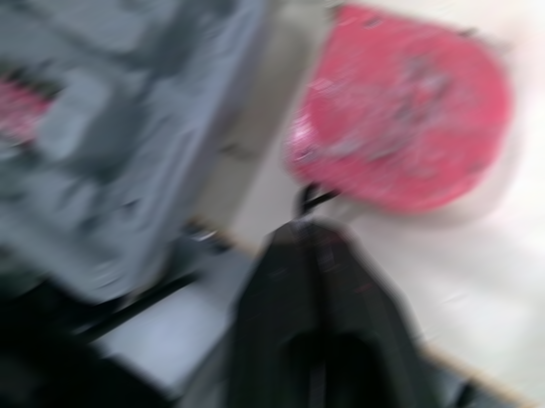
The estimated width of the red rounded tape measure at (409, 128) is 56 millimetres.
